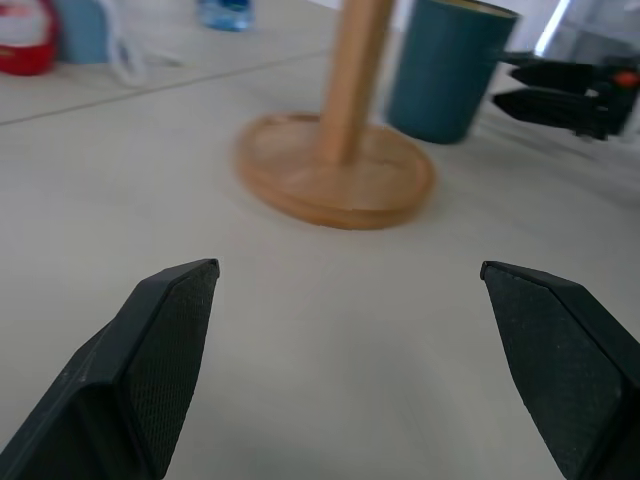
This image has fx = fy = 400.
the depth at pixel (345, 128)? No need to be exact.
about 22 cm

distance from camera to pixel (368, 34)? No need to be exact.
about 19 cm

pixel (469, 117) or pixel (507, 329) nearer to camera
pixel (507, 329)

